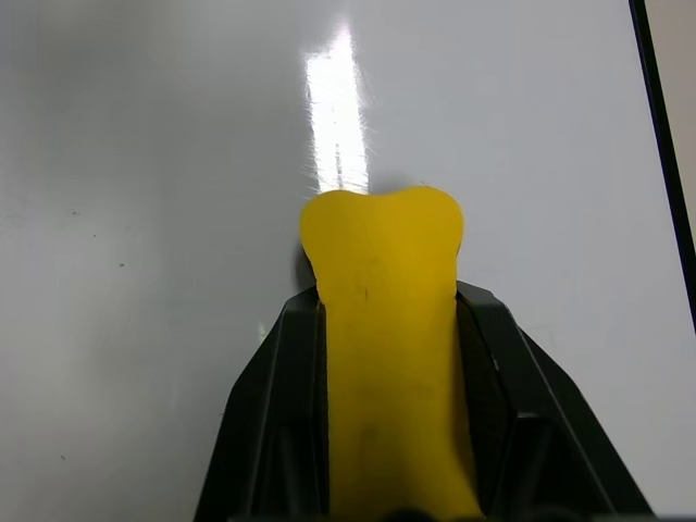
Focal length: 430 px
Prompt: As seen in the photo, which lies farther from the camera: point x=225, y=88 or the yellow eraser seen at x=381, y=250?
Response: Point x=225, y=88.

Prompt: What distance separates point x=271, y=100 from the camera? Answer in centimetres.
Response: About 11.2 centimetres.

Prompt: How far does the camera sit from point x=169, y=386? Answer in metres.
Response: About 0.100 metres.

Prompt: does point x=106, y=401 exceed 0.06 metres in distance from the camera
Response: Yes.

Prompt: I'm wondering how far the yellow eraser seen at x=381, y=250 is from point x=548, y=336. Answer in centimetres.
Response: About 5.6 centimetres.

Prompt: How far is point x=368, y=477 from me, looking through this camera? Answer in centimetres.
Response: About 7.5 centimetres.

